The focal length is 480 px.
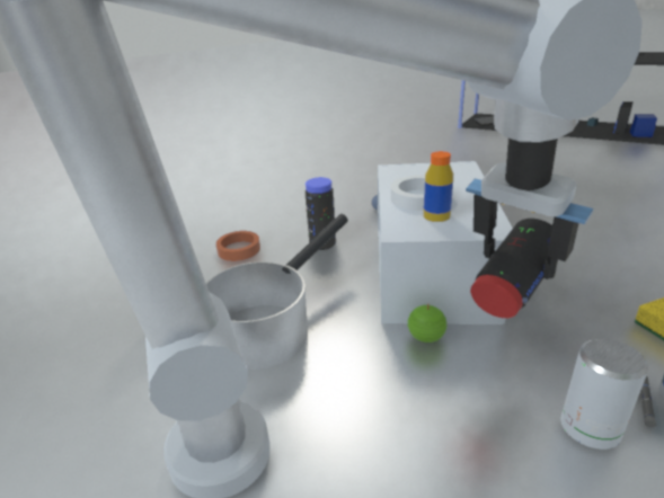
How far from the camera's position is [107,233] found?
15.41 inches

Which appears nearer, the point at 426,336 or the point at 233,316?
the point at 426,336

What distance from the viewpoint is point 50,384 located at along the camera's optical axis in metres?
0.72

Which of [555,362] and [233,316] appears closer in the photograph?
[555,362]

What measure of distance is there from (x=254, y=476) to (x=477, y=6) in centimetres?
53.2

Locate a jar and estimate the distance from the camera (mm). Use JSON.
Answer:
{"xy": [319, 207], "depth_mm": 990}

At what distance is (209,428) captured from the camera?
0.52 meters

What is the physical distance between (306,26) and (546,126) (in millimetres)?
246

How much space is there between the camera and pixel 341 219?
2.951 ft

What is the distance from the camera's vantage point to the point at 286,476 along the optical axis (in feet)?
1.87

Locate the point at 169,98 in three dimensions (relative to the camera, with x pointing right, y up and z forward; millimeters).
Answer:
(-908, 839, 2620)

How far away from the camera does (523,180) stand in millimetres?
523

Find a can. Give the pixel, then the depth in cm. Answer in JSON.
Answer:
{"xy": [603, 392], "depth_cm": 54.8}

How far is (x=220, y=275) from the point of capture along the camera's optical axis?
805 mm

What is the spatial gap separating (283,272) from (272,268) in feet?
0.07

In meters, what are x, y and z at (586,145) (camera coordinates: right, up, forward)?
(0.770, 0.312, 1.517)

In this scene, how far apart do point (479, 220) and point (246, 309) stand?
44.7cm

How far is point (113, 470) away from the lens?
583 mm
